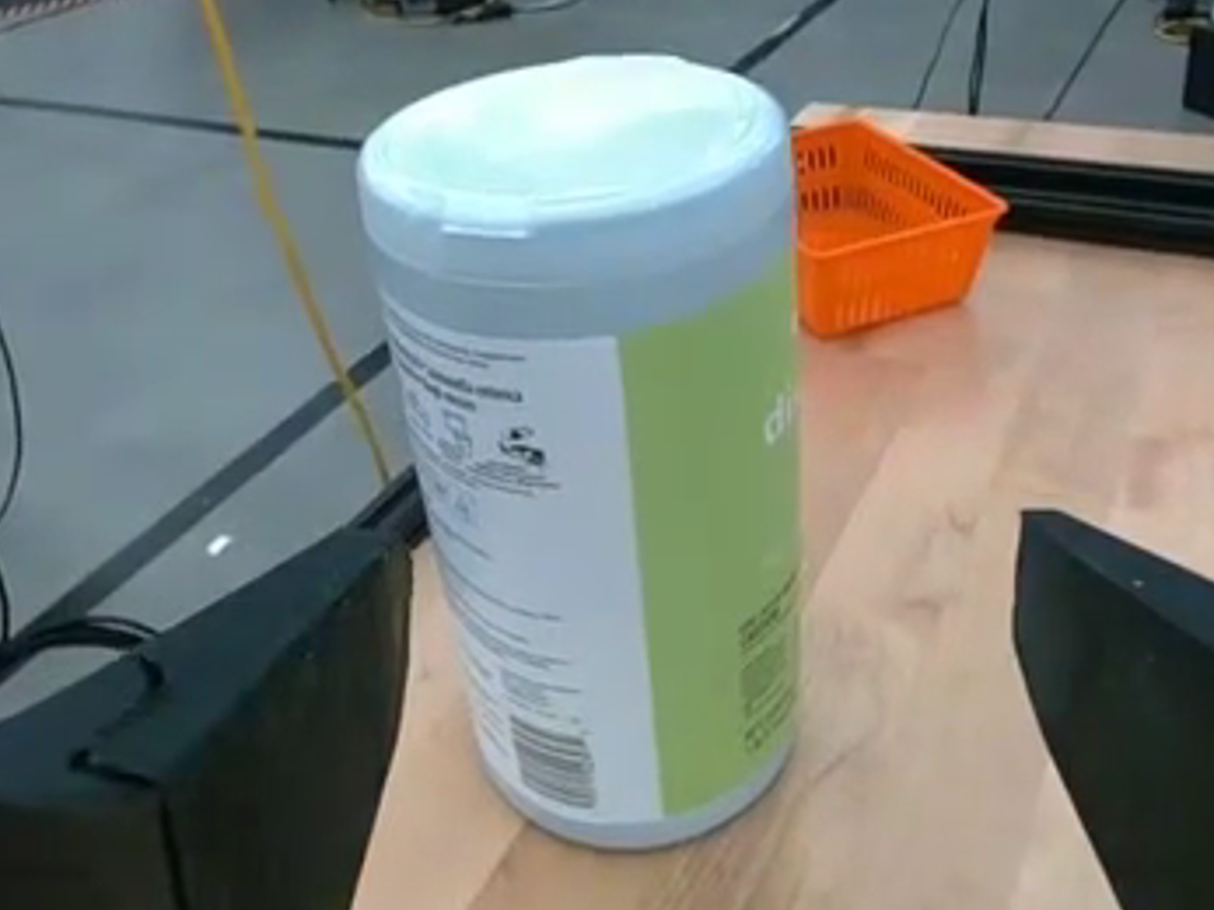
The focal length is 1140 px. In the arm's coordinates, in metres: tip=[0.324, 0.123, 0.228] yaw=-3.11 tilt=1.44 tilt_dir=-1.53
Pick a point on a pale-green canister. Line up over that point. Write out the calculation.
Pale-green canister: pixel (596, 467)
Spot straight below the gripper: below the image
Gap right in the image ≈ -0.020 m
Gap up in the image ≈ 0.135 m
Image right, in the arm's axes = (cos(yaw), sin(yaw)) = (cos(-3.11), sin(-3.11)) = (-1.000, -0.032)
Image up, in the arm's axes = (-sin(yaw), cos(yaw)) = (0.032, -1.000)
Move = gap right * image right + gap up * image up = -0.020 * (-1.000, -0.032) + 0.135 * (0.032, -1.000) = (0.024, -0.134) m
New position = tip + move = (0.324, 0.123) + (0.024, -0.134) = (0.348, -0.011) m
Length of the move = sqrt(0.024^2 + (-0.134)^2) = 0.136 m
Already lined up (within 0.02 m)? 0.136 >= 0.02, so no
